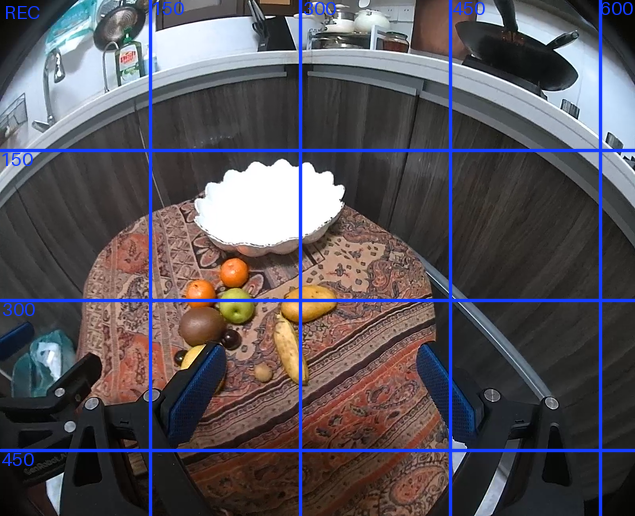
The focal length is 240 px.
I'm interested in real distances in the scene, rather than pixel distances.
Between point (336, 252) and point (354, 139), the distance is 28 cm.
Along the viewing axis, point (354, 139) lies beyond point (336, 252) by 7 cm.
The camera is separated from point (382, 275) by 40 cm.
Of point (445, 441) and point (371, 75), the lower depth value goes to point (445, 441).
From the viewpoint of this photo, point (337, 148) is 56 cm away.
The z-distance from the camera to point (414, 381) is 28 cm.
